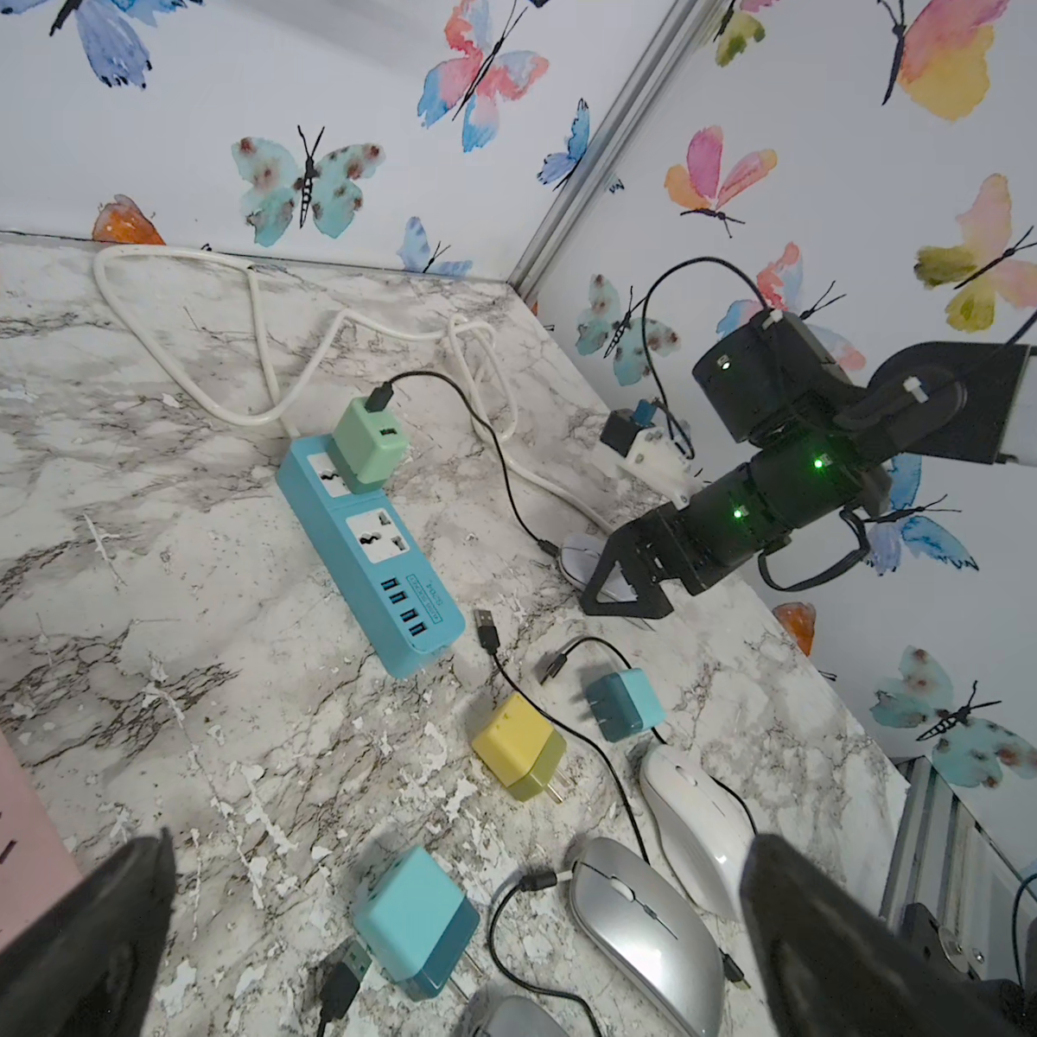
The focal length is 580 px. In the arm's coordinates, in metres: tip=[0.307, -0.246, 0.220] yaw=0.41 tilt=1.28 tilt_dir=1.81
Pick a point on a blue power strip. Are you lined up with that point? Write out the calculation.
Blue power strip: pixel (383, 574)
Spot straight below the gripper: (185, 1009)
Offset right in the image ≈ 0.052 m
Offset up in the image ≈ 0.199 m
Image right, in the arm's axes = (cos(yaw), sin(yaw)) = (cos(0.41), sin(0.41)) = (0.917, 0.399)
Image up, in the arm's axes = (-sin(yaw), cos(yaw)) = (-0.399, 0.917)
Move = offset right * image right + offset up * image up = 0.052 * (0.917, 0.399) + 0.199 * (-0.399, 0.917) = (-0.032, 0.203) m
Goal = tip + move = (0.307, -0.246) + (-0.032, 0.203) = (0.275, -0.043) m
Length of the move = sqrt((-0.032)^2 + 0.203^2) = 0.206 m
Lined up (within 0.02 m)? 0.206 >= 0.02, so no
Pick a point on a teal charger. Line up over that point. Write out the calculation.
Teal charger: pixel (412, 912)
Spot straight below the gripper: (185, 1009)
Offset right in the image ≈ 0.084 m
Offset up in the image ≈ 0.035 m
Image right, in the arm's axes = (cos(yaw), sin(yaw)) = (cos(0.41), sin(0.41)) = (0.917, 0.399)
Image up, in the arm's axes = (-sin(yaw), cos(yaw)) = (-0.399, 0.917)
Move = offset right * image right + offset up * image up = 0.084 * (0.917, 0.399) + 0.035 * (-0.399, 0.917) = (0.063, 0.066) m
Goal = tip + move = (0.307, -0.246) + (0.063, 0.066) = (0.370, -0.180) m
Length of the move = sqrt(0.063^2 + 0.066^2) = 0.091 m
Lined up to begin with (within 0.02 m)? 0.091 >= 0.02, so no
